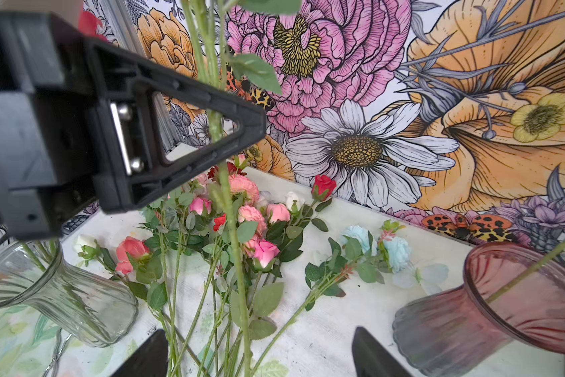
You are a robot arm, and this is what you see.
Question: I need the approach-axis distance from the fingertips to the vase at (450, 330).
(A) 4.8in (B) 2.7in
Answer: (A)

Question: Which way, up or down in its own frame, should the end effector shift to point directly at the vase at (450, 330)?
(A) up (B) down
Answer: (B)

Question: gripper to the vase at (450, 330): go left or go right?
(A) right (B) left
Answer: (A)

